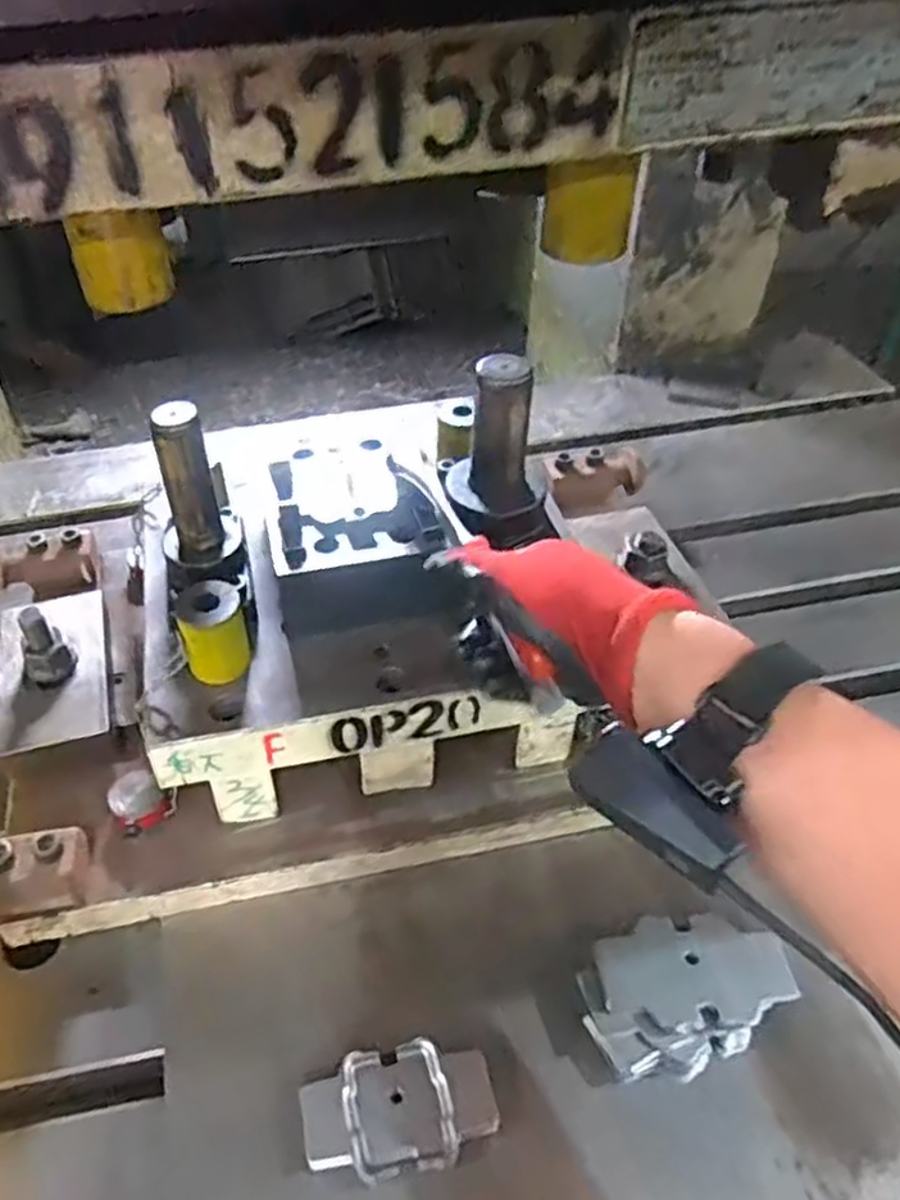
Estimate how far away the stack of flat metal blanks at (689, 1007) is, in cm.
48.8
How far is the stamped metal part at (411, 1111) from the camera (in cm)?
45.9
